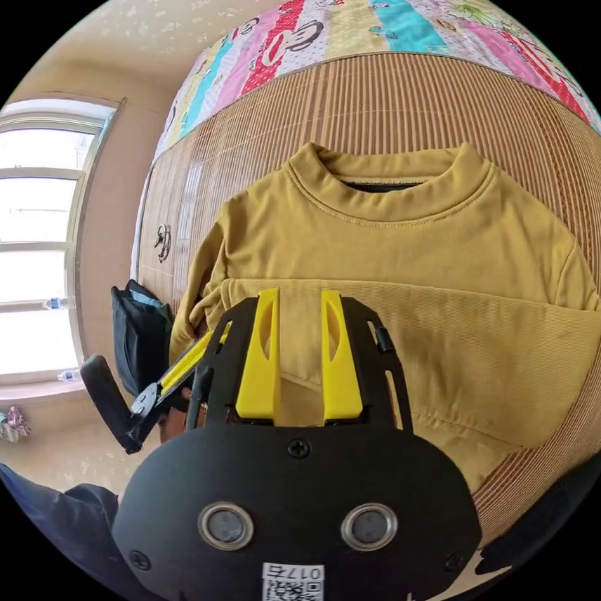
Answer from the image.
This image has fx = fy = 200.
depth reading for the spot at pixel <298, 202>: 9 inches
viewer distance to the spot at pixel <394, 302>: 7 inches
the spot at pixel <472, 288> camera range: 6 inches
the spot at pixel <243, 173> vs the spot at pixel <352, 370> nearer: the spot at pixel <352, 370>
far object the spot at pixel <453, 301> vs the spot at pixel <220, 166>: the spot at pixel <220, 166>
